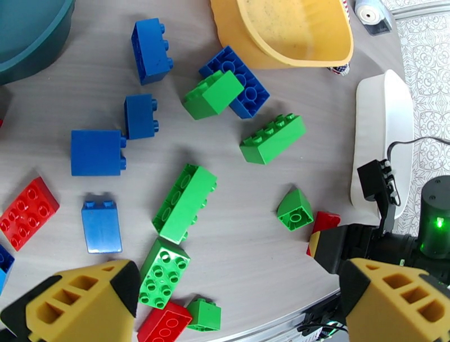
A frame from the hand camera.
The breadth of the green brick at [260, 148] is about 2.9 cm.
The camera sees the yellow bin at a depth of 24.3 cm.
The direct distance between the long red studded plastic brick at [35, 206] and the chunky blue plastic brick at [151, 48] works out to 15.2 cm.
